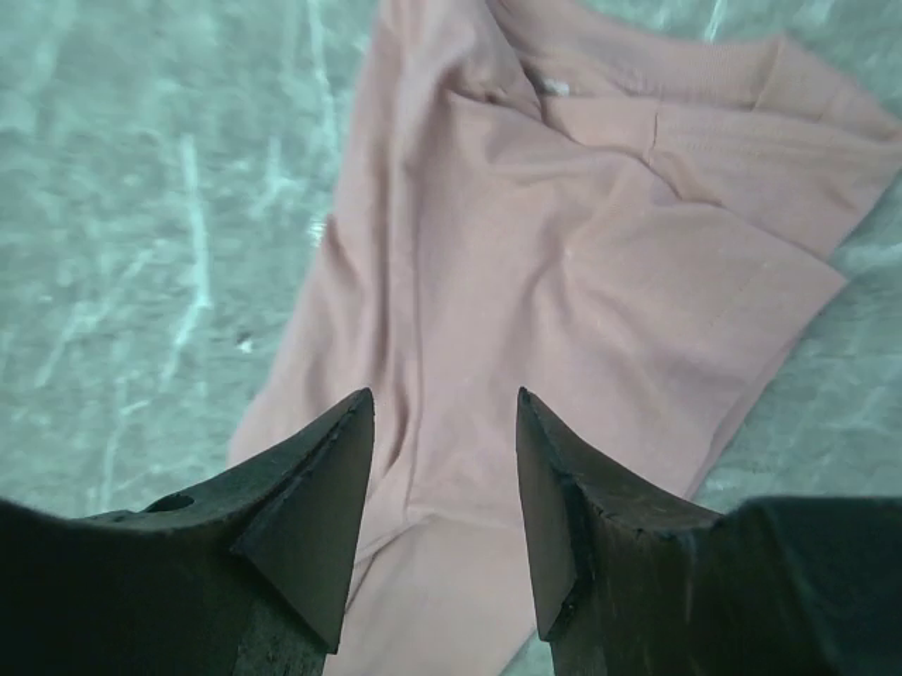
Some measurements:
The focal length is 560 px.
**How far the fingers are from the tan garment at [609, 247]?**
approximately 0.133 metres

